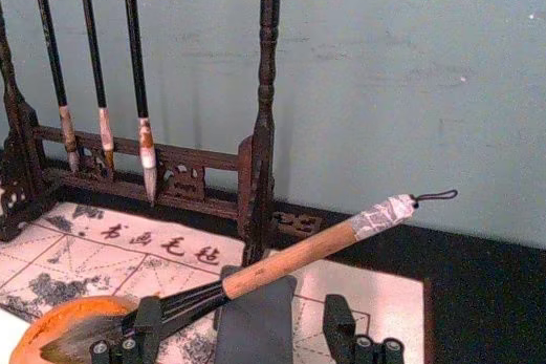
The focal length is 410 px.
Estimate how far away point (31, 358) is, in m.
0.27
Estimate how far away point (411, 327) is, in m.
0.31
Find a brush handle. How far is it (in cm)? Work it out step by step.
Pixel: (390, 213)
Edges: (226, 292), (414, 200)
Apparent span = sqrt((414 - 226)**2 + (292 - 200)**2) = 209 px
Actual span ~ 11.5 cm
Distance from the camera = focal length * actual span / apparent span = 410 * 11.5 / 209 = 22.6 cm
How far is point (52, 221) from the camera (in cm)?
45.0
